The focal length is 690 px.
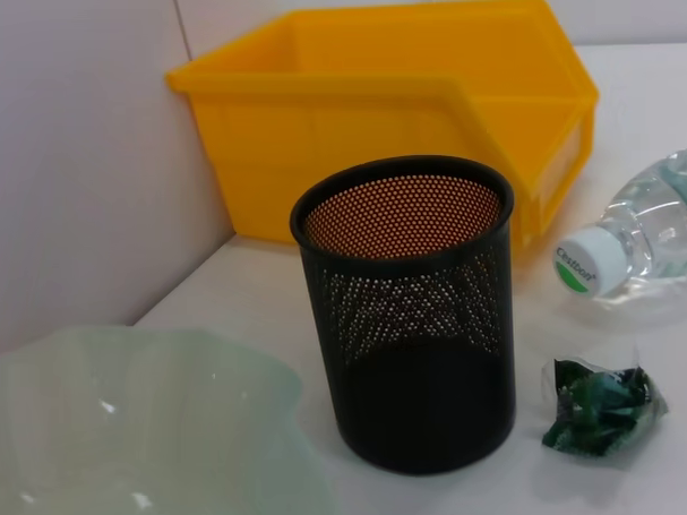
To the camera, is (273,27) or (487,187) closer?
(487,187)

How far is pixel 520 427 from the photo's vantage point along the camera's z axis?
29.2cm

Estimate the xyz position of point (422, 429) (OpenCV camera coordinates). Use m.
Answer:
(0.031, 0.067, 0.269)

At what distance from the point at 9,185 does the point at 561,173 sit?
0.29m

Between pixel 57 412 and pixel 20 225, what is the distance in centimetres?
9.6

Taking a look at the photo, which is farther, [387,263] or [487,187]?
[487,187]

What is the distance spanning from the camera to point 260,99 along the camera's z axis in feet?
1.27

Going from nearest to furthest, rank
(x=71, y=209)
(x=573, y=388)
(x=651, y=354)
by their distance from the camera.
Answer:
(x=573, y=388)
(x=651, y=354)
(x=71, y=209)

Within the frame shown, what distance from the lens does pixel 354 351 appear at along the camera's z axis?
0.26 metres

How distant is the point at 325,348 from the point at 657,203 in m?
0.18

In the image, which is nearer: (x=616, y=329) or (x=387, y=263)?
(x=387, y=263)

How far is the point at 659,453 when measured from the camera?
27.0 cm

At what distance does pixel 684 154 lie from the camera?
1.139 feet

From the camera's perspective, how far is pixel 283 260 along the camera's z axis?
0.44 metres

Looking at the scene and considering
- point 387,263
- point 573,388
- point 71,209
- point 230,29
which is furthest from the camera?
point 230,29

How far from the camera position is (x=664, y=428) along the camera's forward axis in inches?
11.00

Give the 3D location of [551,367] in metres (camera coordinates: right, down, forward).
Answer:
(0.095, 0.050, 0.316)

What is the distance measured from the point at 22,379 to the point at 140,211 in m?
0.14

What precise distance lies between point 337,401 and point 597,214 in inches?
9.06

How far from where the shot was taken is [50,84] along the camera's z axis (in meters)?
0.34

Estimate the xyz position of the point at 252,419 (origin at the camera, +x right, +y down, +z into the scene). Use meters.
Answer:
(-0.035, 0.063, 0.268)

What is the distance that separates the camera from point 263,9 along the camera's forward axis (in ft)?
1.59

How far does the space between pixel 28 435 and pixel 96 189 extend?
0.453ft
